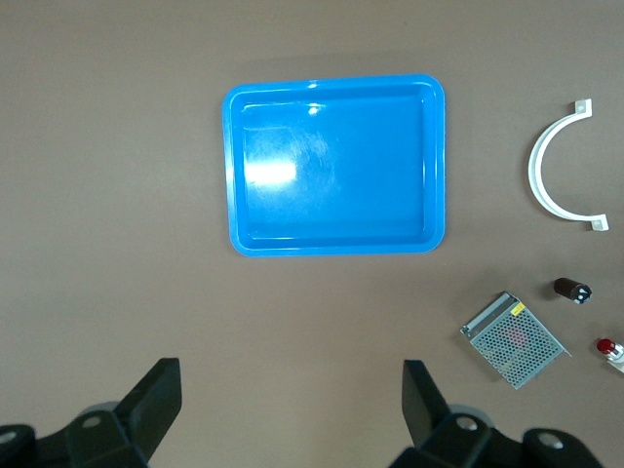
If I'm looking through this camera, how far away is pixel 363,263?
As far as I can tell, pixel 363,263 is 0.617 m from the camera.
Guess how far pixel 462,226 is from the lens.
The z-distance from the camera to pixel 462,226 is 0.600 m.
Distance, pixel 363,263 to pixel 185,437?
Measured point to point, pixel 363,263 and pixel 185,437 are 0.450 m apart.
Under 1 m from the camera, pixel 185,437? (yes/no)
Yes.
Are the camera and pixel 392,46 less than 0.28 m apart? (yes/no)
No.
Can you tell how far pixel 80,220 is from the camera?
From where the picture was taken, pixel 80,220 is about 0.638 m away.
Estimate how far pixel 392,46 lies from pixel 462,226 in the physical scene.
Pixel 462,226 and pixel 392,46 are 0.299 m apart.
